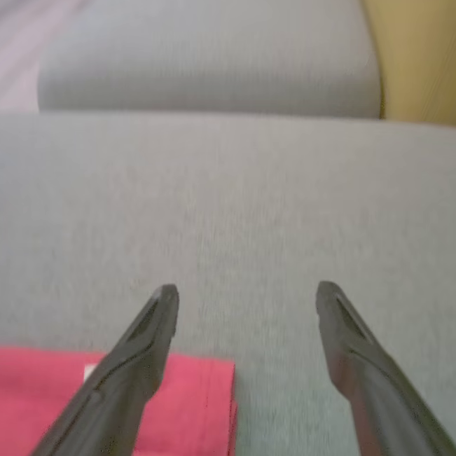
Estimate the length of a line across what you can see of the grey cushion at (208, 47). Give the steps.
True size ≈ 52.2 cm
Endpoints: (51, 44), (373, 52)
Size in the image = √((373 − 51)² + (52 − 44)²) = 322 px
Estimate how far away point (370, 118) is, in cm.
54.3
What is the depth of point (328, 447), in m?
0.186
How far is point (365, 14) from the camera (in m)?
0.621
